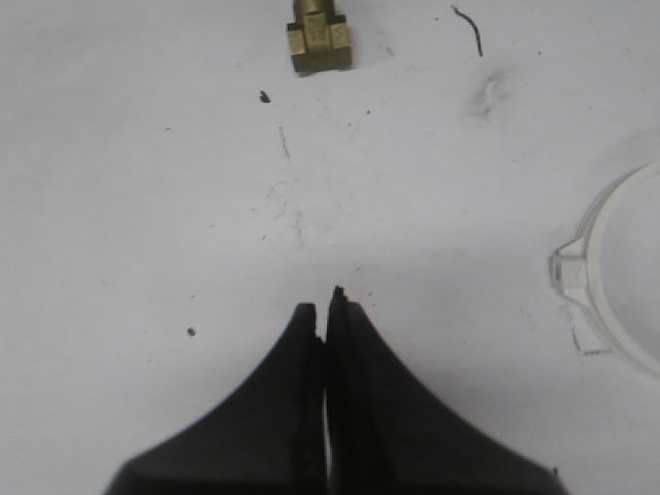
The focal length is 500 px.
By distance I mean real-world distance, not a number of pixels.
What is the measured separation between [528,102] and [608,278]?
0.105 metres

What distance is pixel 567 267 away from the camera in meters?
0.258

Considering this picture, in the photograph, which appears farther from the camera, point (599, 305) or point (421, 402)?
point (599, 305)

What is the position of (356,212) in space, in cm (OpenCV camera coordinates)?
(1.4, -0.7, 28.5)

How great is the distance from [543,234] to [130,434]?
0.816 ft

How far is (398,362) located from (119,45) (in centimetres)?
28.9

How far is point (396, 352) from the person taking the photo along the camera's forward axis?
0.273m

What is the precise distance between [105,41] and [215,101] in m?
0.078

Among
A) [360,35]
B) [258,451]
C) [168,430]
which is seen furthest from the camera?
[360,35]

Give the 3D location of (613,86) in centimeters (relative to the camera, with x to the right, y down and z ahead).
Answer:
(15.7, -7.7, 28.4)

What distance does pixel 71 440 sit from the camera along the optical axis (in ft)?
0.911

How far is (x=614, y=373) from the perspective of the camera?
264mm

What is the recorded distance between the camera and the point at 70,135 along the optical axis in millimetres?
301

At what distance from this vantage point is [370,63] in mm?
295

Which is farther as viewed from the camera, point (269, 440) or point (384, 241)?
point (384, 241)

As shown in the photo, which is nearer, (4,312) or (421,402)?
(421,402)

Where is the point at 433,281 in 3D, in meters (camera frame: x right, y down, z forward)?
(0.056, 0.031, 0.277)

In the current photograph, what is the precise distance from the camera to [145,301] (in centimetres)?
28.5

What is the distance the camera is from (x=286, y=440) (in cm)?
6.4

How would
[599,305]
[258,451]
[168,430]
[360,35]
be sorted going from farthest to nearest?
[360,35] > [168,430] > [599,305] > [258,451]

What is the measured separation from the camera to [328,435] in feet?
0.346

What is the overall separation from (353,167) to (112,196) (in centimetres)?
14.0

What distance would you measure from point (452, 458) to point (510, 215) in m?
0.236
